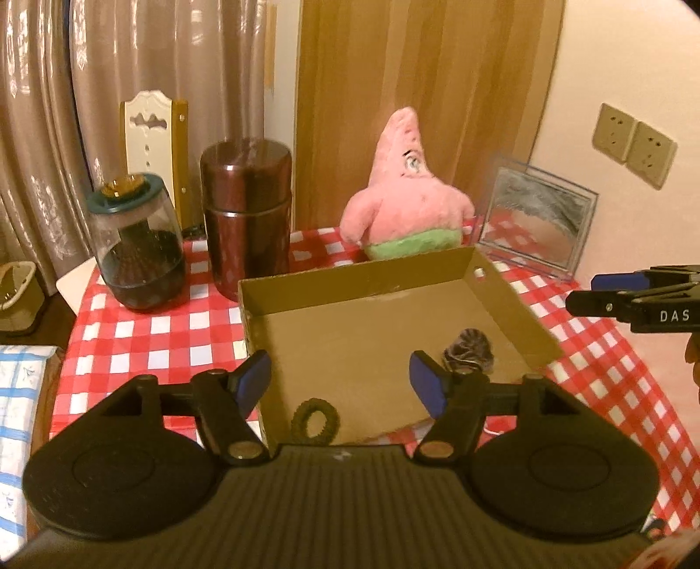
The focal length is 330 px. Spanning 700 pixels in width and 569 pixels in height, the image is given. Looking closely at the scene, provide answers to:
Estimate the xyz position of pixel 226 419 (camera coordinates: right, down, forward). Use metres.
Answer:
(-0.028, 0.035, 0.072)

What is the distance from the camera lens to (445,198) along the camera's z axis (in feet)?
1.407

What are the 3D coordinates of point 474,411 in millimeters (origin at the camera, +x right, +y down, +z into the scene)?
(35, 35, 75)

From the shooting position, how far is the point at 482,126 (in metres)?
0.515

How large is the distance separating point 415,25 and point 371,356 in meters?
0.472

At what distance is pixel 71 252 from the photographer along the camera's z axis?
1.206 metres

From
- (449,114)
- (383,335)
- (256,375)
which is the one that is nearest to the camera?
(256,375)

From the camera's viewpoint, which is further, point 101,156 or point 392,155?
point 101,156

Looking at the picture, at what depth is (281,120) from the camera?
55.3cm

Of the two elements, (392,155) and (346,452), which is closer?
(346,452)

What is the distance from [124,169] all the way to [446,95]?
1058 millimetres

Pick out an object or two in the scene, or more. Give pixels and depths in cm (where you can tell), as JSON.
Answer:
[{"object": "cardboard box", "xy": [516, 307], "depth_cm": 37.8}, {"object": "olive hair tie", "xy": [316, 423]}]

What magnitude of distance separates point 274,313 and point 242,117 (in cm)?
104.9

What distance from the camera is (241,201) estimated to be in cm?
33.7

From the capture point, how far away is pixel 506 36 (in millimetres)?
397

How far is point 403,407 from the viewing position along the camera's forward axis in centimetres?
32.4

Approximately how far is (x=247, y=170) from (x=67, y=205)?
138.0 cm

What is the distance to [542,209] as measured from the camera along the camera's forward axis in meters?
0.472
